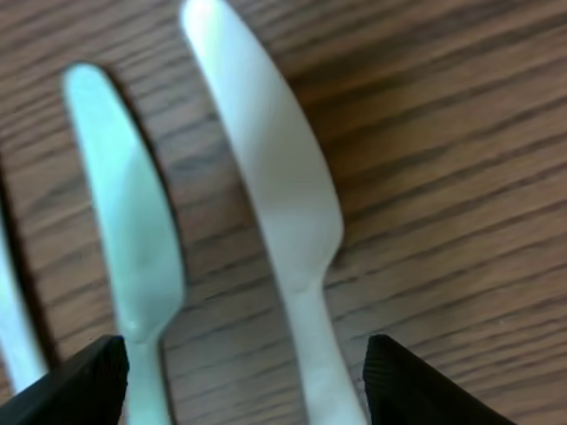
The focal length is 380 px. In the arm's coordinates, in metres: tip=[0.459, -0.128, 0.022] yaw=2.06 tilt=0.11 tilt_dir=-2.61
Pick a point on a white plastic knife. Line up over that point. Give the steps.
White plastic knife: pixel (273, 177)
Where the gripper would land: (240, 295)
Error right in the image ≈ 0.010 m
Error up in the image ≈ 0.038 m
Image right, in the arm's axes = (cos(yaw), sin(yaw)) = (cos(2.06), sin(2.06)) = (-0.470, 0.883)
Image up, in the arm's axes = (-sin(yaw), cos(yaw)) = (-0.883, -0.470)
Move = error right × image right + error up × image up = 0.010 × (-0.470, 0.883) + 0.038 × (-0.883, -0.470) = (-0.038, -0.009) m
Goal = tip + move = (0.459, -0.128) + (-0.038, -0.009) = (0.421, -0.137) m
Length of the move = √((-0.038)² + (-0.009)²) = 0.039 m
Already lined up (within 0.02 m)? 0.039 ≥ 0.02, so no
